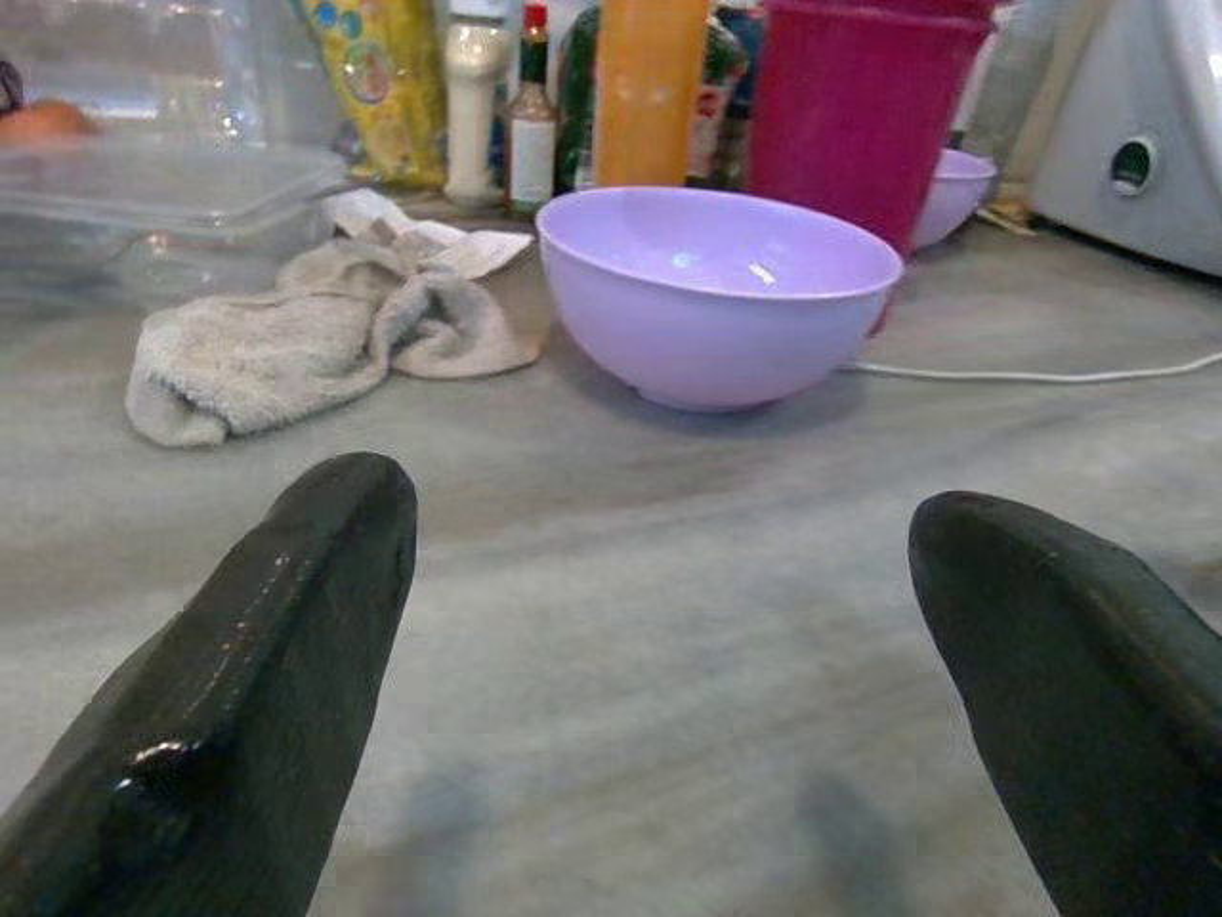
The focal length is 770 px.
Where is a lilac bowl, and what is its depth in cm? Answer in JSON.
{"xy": [718, 300], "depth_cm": 24.4}
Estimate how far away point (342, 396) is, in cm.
28.1
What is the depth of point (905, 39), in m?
0.311
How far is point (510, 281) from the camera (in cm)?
41.4
